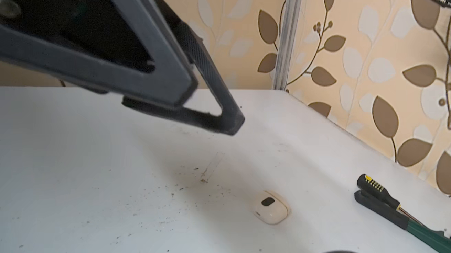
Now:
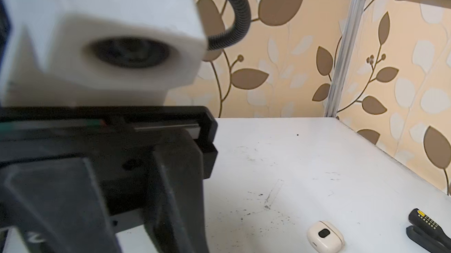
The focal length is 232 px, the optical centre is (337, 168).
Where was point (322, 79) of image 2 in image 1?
[267, 48]
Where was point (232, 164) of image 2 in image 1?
[161, 137]
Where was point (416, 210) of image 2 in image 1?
[363, 176]
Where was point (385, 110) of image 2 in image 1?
[334, 81]
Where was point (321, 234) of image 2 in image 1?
[264, 203]
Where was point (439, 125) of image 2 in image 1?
[386, 94]
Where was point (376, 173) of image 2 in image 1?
[326, 144]
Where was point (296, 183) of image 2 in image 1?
[239, 155]
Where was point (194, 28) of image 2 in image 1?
moved
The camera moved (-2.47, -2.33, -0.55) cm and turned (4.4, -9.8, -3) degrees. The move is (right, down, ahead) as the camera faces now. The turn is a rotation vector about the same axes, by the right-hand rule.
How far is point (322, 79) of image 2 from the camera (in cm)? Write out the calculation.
Same point in image 1: (267, 48)
Lens distortion: small, but non-square pixels can throw off triangulation
Depth ≈ 84.0 cm
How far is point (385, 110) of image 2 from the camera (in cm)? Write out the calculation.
Same point in image 1: (334, 81)
Lens distortion: small, but non-square pixels can throw off triangulation
Depth ≈ 75.0 cm
